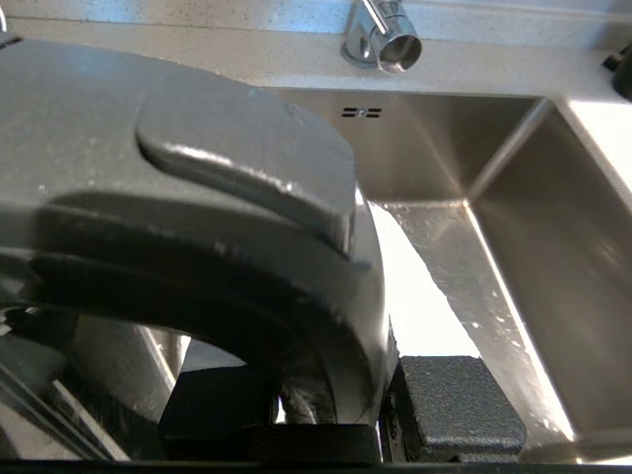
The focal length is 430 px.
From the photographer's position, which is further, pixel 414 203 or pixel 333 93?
pixel 414 203

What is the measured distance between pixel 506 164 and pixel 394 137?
0.578 feet

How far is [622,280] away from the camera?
47.2 centimetres

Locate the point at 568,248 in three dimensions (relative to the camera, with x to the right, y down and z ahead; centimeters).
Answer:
(29.6, 1.4, 52.6)

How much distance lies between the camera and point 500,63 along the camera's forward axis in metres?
0.557

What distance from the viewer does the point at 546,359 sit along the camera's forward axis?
554 mm

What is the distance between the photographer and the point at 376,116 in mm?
519

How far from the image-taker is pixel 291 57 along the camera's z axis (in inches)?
18.84

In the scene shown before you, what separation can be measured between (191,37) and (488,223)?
0.476m

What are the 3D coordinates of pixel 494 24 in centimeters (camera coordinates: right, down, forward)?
(21.5, -25.9, 53.8)

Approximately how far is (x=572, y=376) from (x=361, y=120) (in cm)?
39.4

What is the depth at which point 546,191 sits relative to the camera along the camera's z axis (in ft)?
1.818

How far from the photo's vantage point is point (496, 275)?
0.617 metres

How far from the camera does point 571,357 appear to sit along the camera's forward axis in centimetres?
52.6

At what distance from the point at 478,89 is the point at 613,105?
172 millimetres

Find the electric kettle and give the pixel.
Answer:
(120, 172)

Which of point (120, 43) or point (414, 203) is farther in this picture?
point (414, 203)
